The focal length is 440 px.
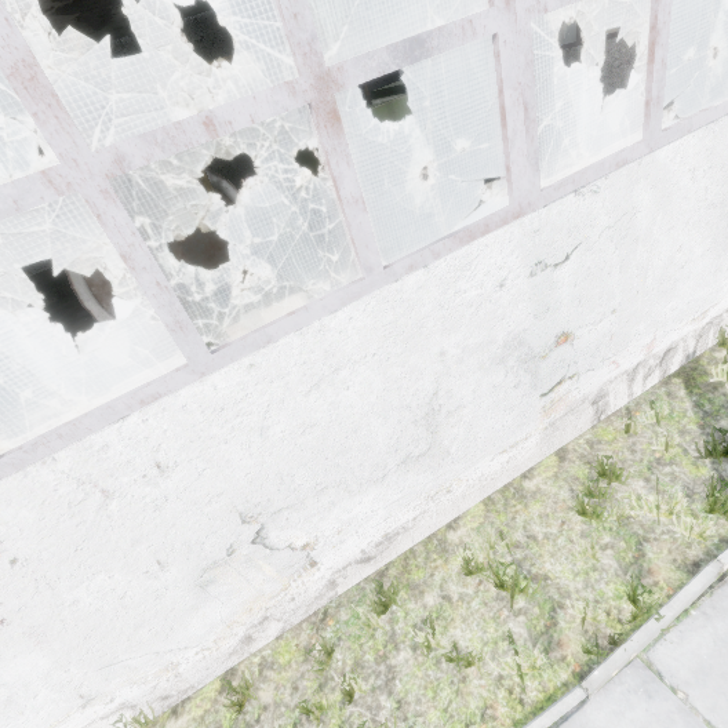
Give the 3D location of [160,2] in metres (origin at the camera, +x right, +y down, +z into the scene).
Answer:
(-5.92, -10.49, 13.47)

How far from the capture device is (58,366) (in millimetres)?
11597

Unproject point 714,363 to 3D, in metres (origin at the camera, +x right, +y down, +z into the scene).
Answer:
(4.19, 0.01, 5.25)

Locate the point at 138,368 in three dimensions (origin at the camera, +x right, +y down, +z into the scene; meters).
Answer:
(-5.04, 0.14, 9.92)

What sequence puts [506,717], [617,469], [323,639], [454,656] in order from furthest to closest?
[617,469]
[323,639]
[454,656]
[506,717]

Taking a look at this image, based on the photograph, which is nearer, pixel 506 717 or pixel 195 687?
pixel 506 717

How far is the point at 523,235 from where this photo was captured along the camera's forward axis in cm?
348

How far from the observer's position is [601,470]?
4.37m

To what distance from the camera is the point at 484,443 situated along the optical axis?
168 inches

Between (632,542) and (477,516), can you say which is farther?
(477,516)

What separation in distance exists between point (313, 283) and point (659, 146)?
710 centimetres

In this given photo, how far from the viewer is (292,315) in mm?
2936

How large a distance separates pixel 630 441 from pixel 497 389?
73.3 inches

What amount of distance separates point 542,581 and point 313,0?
21700 mm

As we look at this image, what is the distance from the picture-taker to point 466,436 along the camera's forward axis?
412cm

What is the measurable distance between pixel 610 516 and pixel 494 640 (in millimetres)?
1534

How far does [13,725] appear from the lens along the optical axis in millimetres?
3151

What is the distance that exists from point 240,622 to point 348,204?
3.54 metres

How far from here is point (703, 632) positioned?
3142 millimetres

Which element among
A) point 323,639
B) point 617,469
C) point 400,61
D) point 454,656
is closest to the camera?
point 400,61

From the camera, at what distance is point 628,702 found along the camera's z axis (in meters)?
2.90

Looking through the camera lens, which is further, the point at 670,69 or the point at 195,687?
the point at 670,69

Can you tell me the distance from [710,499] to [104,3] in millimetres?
16227
